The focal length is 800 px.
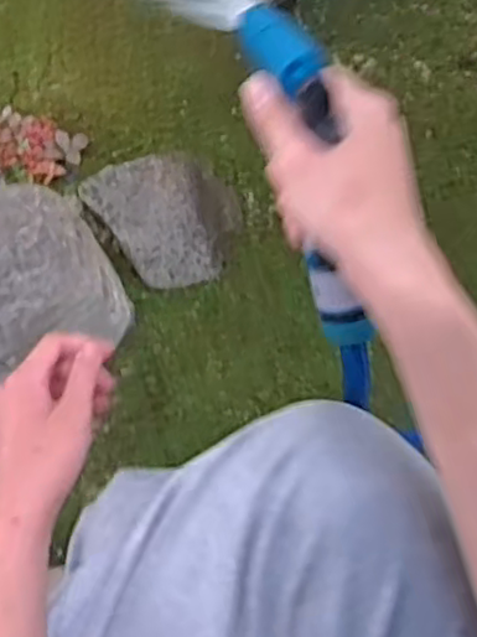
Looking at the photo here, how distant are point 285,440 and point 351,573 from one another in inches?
3.20

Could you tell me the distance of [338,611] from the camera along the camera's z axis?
485 millimetres

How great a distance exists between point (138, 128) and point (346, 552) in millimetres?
1078

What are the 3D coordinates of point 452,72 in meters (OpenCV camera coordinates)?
(0.376, -0.434, 1.399)

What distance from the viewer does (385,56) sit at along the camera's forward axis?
1.445 meters

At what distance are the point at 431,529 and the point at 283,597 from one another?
0.093m

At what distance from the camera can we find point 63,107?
143.8 cm

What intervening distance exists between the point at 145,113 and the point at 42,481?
1.012 metres

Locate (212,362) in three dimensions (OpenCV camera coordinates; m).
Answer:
(-0.042, 0.065, 1.252)

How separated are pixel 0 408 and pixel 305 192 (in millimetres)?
274

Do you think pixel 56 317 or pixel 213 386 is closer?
pixel 56 317

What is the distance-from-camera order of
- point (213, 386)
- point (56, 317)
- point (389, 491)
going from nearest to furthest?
point (389, 491), point (56, 317), point (213, 386)

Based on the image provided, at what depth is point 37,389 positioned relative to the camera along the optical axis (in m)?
0.555

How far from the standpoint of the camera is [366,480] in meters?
0.484

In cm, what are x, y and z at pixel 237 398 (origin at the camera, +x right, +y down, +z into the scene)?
(-0.4, 11.8, 124.9)

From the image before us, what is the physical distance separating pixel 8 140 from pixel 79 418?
942 millimetres

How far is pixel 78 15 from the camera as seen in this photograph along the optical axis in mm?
1486

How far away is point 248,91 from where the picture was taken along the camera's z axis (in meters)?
0.461

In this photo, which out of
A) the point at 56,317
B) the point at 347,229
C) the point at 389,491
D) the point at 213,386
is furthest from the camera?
the point at 213,386

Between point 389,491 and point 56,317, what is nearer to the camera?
point 389,491

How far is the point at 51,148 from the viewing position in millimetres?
1363

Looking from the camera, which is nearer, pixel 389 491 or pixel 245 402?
pixel 389 491

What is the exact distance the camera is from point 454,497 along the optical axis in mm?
450
